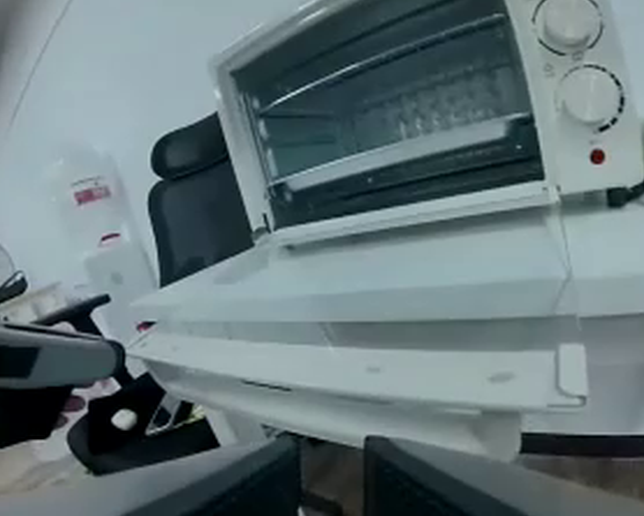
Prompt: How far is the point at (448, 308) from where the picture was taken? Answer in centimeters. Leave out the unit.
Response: 19.0

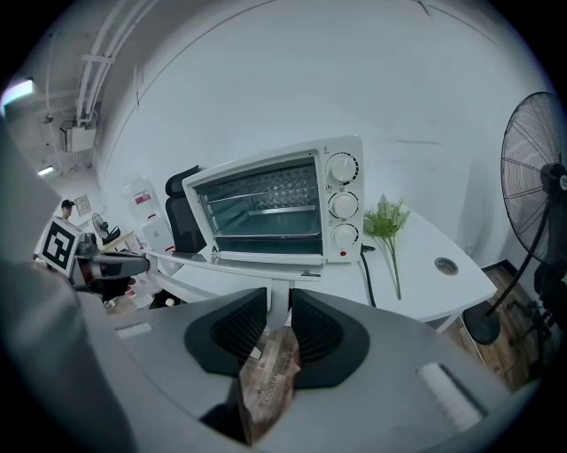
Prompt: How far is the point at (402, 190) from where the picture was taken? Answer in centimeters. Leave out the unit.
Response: 53.7

